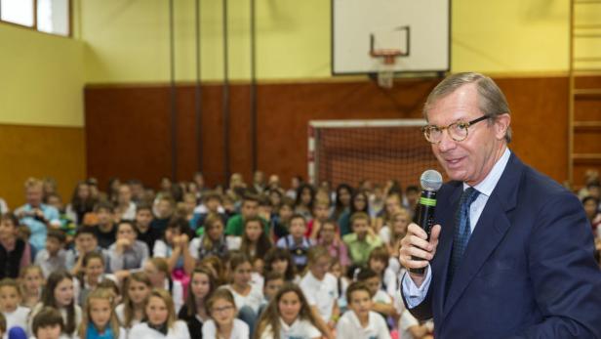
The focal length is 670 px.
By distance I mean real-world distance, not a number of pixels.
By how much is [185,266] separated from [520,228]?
5314mm

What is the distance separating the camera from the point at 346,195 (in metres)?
8.88

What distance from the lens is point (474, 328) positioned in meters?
1.55

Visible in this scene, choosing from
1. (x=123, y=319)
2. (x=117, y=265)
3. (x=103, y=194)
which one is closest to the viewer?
(x=123, y=319)

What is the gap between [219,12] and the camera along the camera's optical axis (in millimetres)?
12547

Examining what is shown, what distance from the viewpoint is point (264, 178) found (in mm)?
12477

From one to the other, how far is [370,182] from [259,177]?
6.37ft

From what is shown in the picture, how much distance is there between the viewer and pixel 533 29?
443 inches

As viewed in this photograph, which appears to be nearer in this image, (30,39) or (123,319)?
(123,319)

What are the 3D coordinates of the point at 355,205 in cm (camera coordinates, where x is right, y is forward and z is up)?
(69, 834, -45)

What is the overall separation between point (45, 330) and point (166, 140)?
8560 millimetres

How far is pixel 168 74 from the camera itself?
1290 centimetres

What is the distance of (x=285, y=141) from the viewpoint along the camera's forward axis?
1244 centimetres

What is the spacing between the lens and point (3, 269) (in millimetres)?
6406

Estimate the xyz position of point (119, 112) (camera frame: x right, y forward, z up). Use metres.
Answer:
(-3.59, 13.21, 1.12)

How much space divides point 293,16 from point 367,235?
615 centimetres

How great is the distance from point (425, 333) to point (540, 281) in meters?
3.87

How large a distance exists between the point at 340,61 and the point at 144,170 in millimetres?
4691

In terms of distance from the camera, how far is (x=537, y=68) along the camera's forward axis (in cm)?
1131

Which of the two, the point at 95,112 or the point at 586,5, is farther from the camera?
the point at 95,112

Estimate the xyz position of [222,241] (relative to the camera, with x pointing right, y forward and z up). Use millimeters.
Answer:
(-819, 7023, -762)

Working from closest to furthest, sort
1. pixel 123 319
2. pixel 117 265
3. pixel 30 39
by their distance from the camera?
1. pixel 123 319
2. pixel 117 265
3. pixel 30 39
